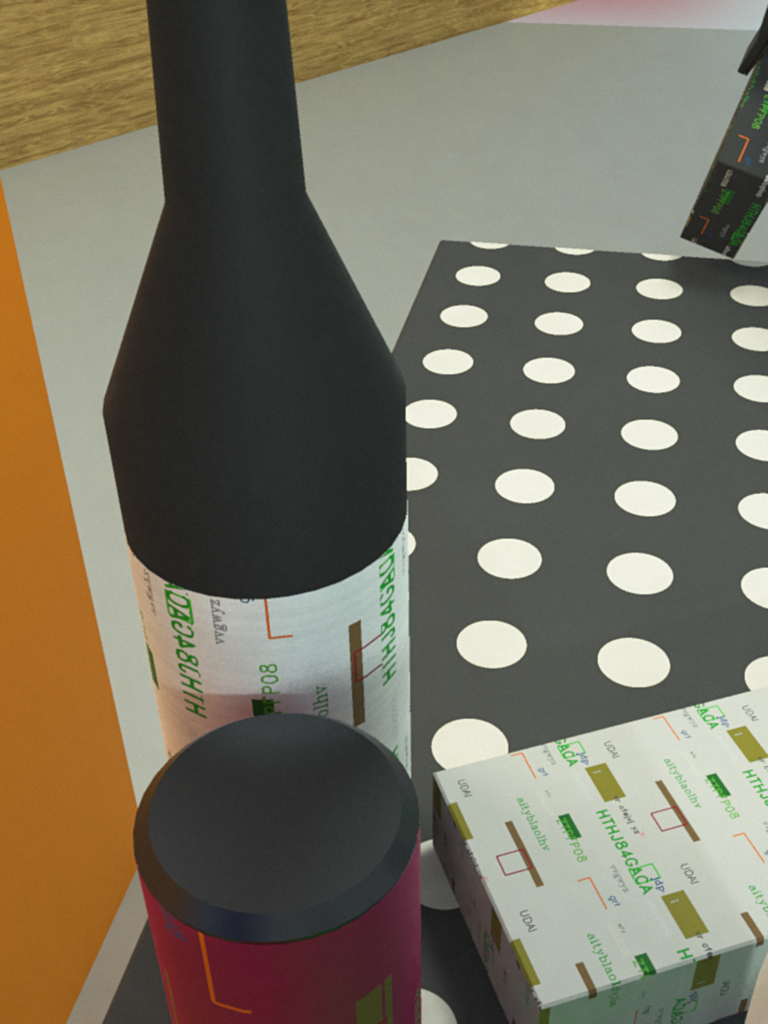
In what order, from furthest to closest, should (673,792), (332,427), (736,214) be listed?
(736,214), (673,792), (332,427)

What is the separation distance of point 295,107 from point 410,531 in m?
0.320

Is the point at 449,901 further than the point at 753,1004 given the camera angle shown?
Yes

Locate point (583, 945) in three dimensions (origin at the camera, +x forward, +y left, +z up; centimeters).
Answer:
(33.9, -5.7, -12.3)

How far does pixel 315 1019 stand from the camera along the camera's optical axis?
26.9cm

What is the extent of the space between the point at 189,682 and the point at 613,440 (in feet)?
1.172

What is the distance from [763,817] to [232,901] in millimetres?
194

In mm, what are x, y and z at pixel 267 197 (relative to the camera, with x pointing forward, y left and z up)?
(257, 25, 68)

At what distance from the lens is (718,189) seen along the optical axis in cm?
71.8

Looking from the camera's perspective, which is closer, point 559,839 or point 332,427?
point 332,427

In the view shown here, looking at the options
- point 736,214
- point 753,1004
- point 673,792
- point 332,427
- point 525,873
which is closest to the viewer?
point 753,1004

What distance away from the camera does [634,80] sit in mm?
3600

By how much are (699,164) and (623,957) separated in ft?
9.719

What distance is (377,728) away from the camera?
337 millimetres

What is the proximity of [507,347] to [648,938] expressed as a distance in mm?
423

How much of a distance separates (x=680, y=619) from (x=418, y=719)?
12.5 centimetres

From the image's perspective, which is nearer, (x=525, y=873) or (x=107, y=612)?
(x=525, y=873)

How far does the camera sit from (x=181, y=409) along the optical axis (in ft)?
0.885

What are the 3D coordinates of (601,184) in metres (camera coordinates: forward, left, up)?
(2.931, -0.533, 0.803)

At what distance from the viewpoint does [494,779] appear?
0.389 metres

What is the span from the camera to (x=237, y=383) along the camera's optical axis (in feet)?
0.872

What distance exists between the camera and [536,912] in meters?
0.349

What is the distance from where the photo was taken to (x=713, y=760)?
1.292 ft
